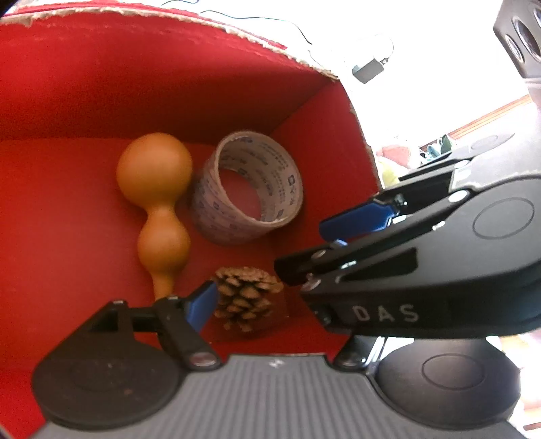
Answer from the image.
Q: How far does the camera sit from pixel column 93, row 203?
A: 14.8 cm
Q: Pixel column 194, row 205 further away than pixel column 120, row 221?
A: yes
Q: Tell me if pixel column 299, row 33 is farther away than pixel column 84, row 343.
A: yes
